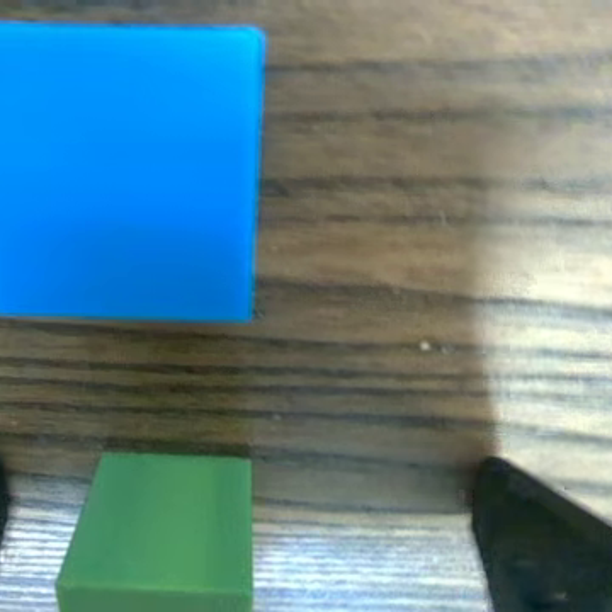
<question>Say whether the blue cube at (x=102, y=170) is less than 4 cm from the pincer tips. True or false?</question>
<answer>False</answer>
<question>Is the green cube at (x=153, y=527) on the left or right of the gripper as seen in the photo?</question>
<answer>Left for the green cube at (x=153, y=527).</answer>
